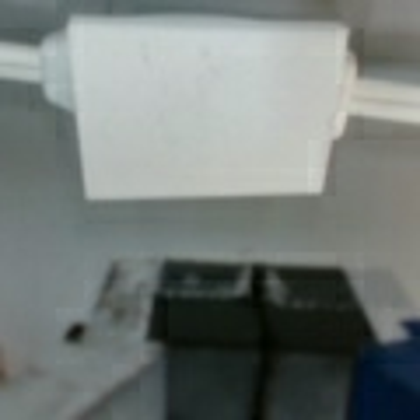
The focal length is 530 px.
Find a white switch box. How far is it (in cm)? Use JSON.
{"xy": [204, 106], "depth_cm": 8.9}
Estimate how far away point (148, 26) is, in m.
0.08
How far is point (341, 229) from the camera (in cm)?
13.0
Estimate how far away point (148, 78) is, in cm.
8.6
